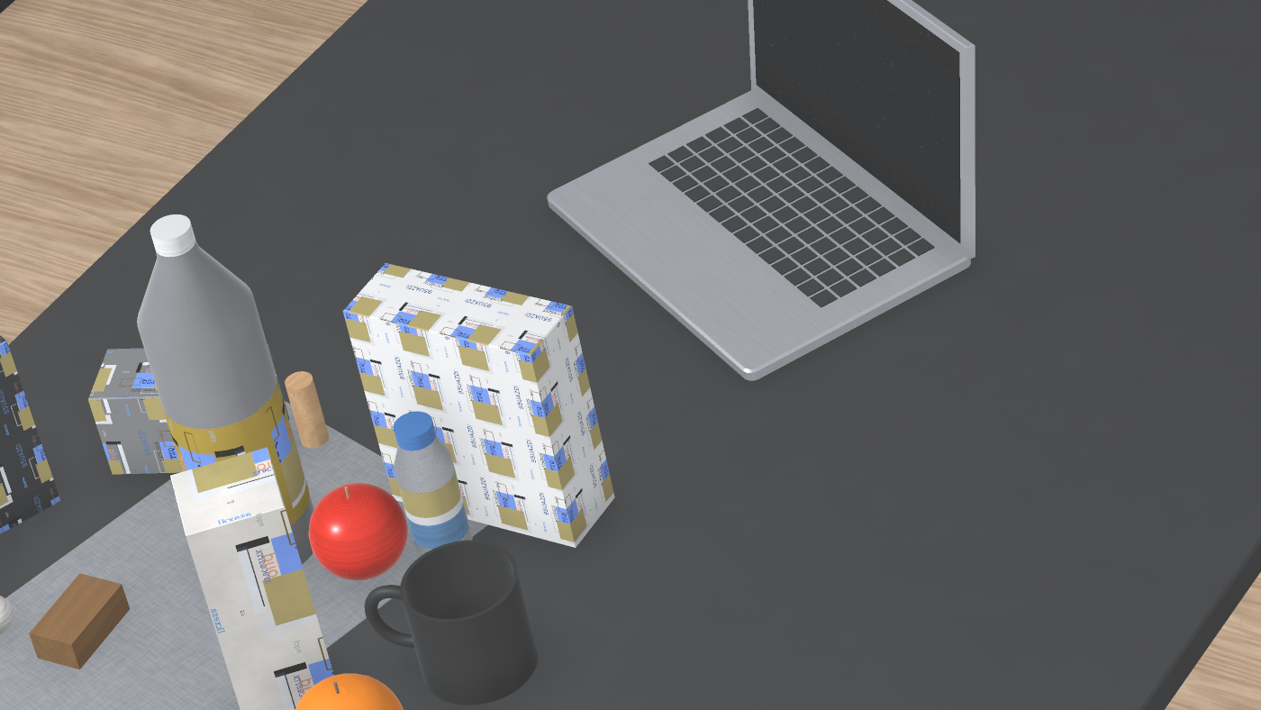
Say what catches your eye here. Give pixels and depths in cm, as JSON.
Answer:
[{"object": "box", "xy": [486, 396], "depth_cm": 303.8}, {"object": "mug", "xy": [463, 622], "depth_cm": 293.4}]

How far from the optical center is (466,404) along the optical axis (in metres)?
3.06

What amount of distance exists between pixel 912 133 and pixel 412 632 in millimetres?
622

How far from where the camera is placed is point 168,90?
4.85 metres

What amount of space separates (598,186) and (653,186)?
0.158 ft

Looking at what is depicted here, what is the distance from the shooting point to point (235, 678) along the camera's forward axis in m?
2.95

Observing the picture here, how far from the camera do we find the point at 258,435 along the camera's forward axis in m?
3.05

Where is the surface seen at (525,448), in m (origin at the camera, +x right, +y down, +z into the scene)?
(-0.078, 0.070, 3.053)

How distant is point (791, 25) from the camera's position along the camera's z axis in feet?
11.16

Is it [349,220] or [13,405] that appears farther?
[349,220]

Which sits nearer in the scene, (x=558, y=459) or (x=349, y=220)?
(x=558, y=459)

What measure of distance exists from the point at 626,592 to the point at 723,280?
0.35 metres

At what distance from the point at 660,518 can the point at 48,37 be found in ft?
6.80

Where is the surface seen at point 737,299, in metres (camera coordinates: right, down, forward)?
(0.086, -0.044, 3.284)

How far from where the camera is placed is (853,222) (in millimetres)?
3337

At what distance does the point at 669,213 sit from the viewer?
338.7cm

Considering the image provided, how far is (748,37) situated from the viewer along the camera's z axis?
3587 millimetres

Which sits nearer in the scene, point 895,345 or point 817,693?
point 817,693
